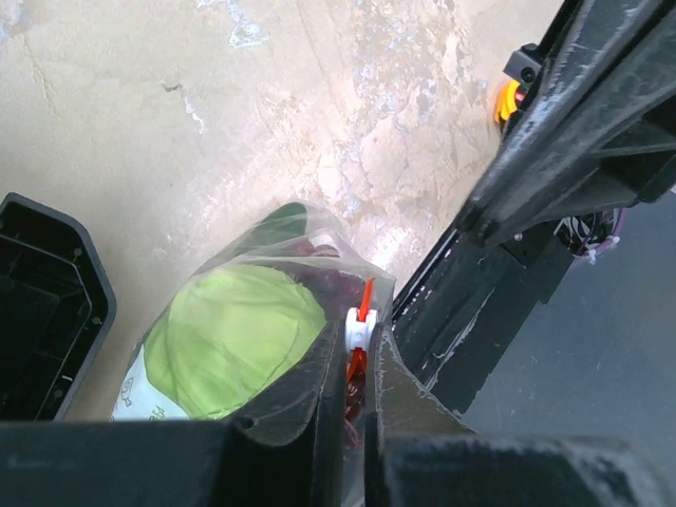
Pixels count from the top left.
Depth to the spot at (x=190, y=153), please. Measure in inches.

14.6

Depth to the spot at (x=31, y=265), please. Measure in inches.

11.5

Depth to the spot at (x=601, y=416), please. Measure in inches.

18.5

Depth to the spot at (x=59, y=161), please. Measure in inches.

13.7

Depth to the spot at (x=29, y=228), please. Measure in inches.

10.0

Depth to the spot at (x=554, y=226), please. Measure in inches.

18.1

